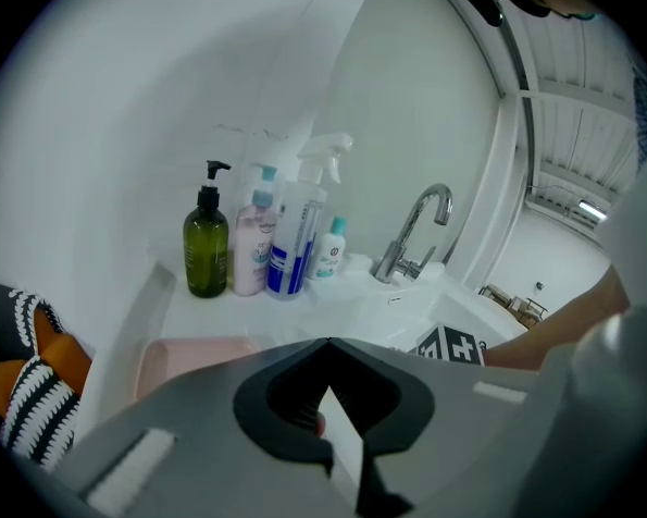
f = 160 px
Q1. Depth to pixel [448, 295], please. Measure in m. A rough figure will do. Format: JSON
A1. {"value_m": 0.51}

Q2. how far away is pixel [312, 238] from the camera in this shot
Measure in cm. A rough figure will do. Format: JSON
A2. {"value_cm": 24}

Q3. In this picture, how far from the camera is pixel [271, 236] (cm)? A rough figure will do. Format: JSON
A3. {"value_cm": 23}

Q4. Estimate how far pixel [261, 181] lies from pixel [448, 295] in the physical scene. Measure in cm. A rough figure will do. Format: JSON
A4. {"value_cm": 67}

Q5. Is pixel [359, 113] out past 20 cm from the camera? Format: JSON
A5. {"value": true}

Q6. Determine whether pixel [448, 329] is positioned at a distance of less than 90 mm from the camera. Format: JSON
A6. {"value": false}

